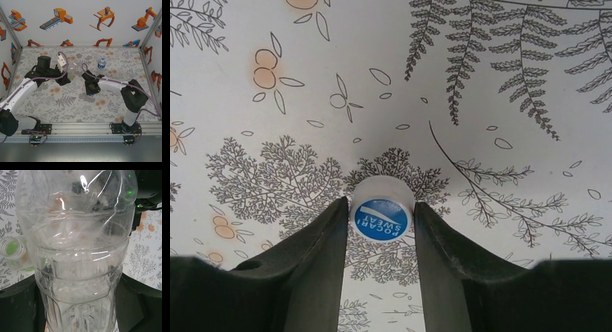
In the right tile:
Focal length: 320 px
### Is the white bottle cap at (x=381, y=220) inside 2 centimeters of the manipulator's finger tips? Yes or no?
Yes.

